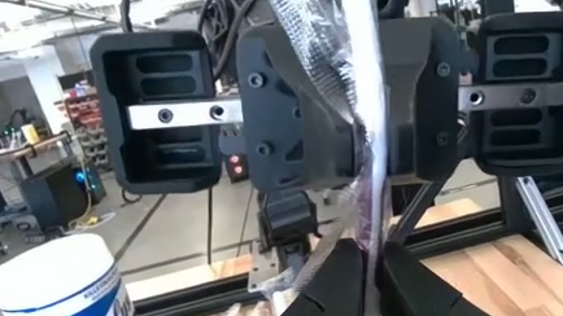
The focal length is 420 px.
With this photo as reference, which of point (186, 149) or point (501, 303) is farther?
point (501, 303)

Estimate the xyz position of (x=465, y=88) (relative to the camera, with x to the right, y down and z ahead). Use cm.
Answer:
(7.4, -2.8, 16.4)

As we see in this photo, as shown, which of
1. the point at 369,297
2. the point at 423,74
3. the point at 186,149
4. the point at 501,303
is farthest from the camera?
the point at 501,303

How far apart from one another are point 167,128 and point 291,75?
65 mm

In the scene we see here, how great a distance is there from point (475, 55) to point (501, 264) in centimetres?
52.4

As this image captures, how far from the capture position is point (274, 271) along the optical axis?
63.9 centimetres

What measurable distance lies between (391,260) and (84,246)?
1.436ft

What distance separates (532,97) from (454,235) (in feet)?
1.813

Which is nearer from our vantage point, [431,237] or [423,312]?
[423,312]

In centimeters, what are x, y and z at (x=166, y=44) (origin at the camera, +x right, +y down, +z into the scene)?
(-4.2, -4.2, 16.4)

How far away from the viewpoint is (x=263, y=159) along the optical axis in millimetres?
157

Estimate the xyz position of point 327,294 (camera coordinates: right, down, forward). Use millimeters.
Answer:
(8, 25, 73)

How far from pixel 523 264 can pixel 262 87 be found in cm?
57.5

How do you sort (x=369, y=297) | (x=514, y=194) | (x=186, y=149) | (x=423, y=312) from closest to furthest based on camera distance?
(x=423, y=312)
(x=369, y=297)
(x=186, y=149)
(x=514, y=194)

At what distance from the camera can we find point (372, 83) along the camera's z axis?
0.097 metres

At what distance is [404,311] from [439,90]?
0.341ft

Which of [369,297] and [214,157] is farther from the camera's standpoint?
[214,157]

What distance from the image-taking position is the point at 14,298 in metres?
0.412

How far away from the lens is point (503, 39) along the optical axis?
0.157 meters

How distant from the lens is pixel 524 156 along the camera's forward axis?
16.9 cm

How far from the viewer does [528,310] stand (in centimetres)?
47.2

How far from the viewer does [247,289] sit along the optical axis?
669 millimetres

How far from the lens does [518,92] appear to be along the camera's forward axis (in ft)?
0.523
